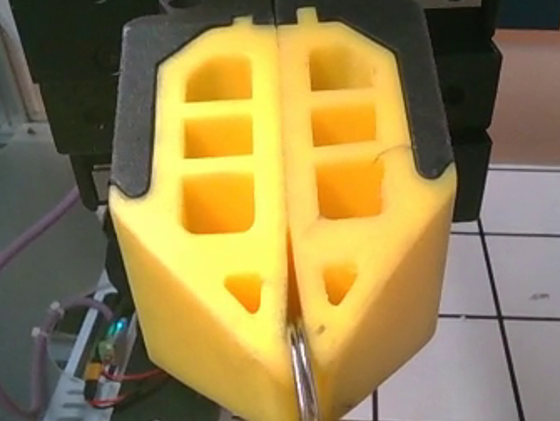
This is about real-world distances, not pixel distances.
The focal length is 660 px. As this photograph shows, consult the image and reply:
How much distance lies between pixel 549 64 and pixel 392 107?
0.64m

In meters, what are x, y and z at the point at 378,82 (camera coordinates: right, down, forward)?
(0.016, -0.020, 0.105)

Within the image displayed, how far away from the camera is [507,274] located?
1.789ft

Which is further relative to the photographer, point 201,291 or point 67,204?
point 67,204

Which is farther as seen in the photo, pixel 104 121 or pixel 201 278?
pixel 104 121

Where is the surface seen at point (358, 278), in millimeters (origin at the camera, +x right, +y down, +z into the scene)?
(10, 9, 87)

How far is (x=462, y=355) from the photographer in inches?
19.04

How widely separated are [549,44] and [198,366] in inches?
25.95

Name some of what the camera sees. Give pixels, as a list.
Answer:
- keyring (301,378)

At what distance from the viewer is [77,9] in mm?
130

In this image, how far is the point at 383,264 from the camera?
0.286 ft

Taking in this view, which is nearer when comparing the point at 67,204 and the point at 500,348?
the point at 67,204

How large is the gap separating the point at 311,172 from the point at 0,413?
43.9cm

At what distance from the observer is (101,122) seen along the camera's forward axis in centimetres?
14.7

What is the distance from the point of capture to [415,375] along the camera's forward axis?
470 mm

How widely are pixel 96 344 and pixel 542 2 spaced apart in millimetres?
515

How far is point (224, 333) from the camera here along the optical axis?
8.5cm

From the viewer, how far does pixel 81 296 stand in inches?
21.14
